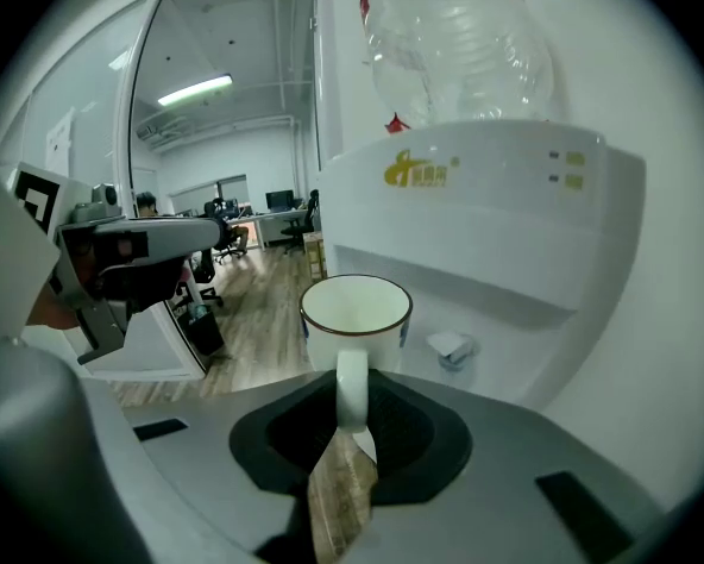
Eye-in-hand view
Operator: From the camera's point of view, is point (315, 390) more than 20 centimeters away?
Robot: No
